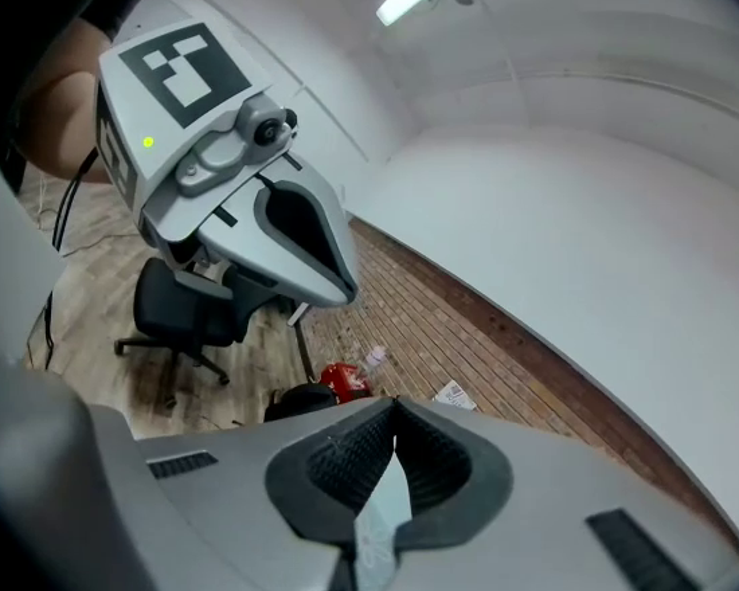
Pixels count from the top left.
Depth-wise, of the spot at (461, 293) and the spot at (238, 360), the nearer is the spot at (461, 293).
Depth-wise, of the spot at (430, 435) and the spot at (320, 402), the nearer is the spot at (430, 435).
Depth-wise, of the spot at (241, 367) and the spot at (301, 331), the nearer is the spot at (241, 367).
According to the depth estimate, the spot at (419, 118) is 241 cm from the camera.
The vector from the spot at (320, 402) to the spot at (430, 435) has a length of 113 cm.
